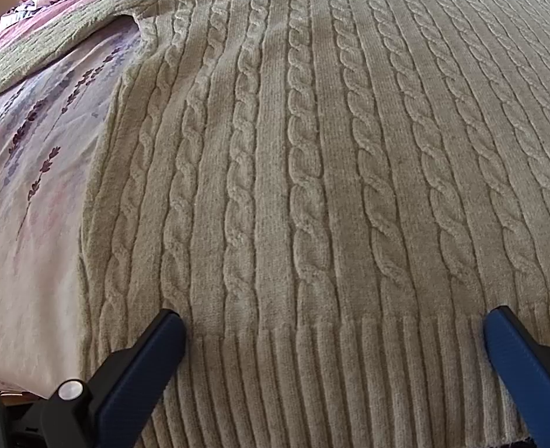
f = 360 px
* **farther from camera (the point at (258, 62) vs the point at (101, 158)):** The point at (258, 62).
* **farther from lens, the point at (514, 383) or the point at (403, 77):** The point at (403, 77).
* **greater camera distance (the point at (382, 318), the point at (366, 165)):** The point at (366, 165).
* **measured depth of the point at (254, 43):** 0.18 m.
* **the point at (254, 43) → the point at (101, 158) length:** 0.10 m.
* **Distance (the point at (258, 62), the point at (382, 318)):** 0.14 m.
